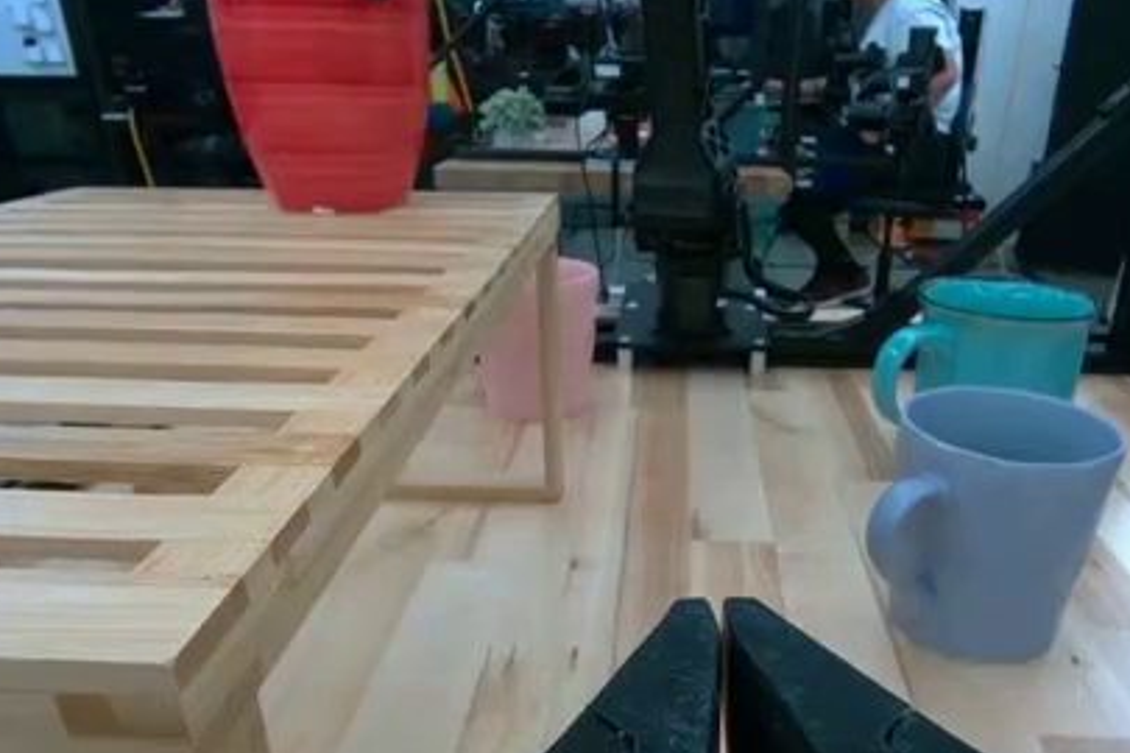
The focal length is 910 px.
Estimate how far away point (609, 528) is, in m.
0.526
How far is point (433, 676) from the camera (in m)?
0.399
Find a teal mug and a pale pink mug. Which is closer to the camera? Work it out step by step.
Teal mug: at (1000, 336), depth ≈ 55.1 cm
Pale pink mug: at (517, 394), depth ≈ 64.9 cm
Depths: 55.1 < 64.9
Answer: teal mug
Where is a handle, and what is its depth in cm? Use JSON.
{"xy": [908, 506], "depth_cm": 37.1}
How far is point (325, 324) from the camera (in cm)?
23.3
